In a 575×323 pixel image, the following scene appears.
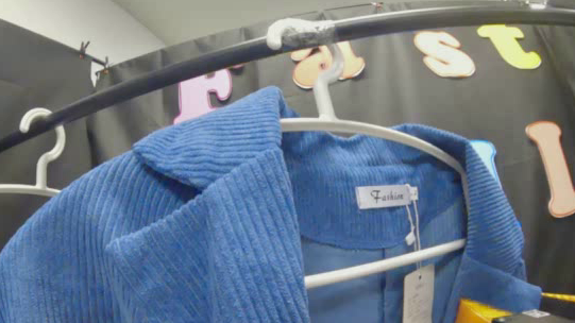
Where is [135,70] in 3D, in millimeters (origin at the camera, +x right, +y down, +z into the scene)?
(-611, -448, 1273)

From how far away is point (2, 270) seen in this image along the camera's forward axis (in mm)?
103

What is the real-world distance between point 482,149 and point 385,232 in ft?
2.370

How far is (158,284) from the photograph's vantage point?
11.3cm

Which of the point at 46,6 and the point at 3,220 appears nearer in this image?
the point at 3,220

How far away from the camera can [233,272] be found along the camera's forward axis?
0.352ft

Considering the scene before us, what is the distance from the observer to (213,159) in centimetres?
13.5

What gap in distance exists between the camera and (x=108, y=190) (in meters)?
0.140

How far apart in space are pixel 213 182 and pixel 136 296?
60 mm

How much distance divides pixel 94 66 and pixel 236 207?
1580mm

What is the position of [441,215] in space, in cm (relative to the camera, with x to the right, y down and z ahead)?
(13.0, 4.6, 26.0)

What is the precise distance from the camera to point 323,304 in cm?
21.3

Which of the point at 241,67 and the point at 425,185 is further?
the point at 241,67

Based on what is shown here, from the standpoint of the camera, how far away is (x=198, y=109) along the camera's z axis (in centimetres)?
112.6

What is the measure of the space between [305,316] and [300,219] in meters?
0.103

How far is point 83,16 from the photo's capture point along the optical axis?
1709mm

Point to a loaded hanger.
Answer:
(374,125)

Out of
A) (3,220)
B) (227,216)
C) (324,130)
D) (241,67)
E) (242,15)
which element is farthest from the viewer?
(242,15)
